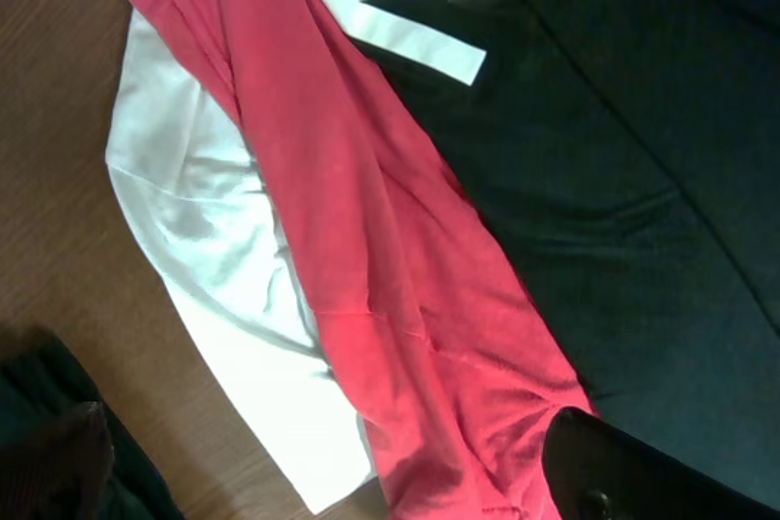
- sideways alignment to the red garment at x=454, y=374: Right: 61 millimeters
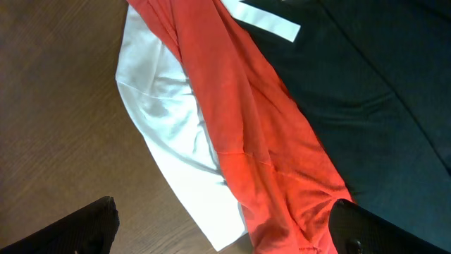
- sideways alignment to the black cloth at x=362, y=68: Right: 121 millimeters
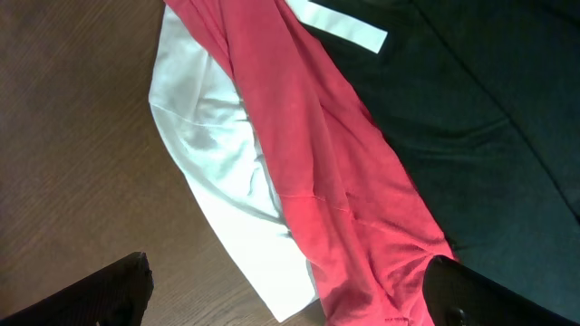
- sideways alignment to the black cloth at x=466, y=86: Right: 121 millimeters
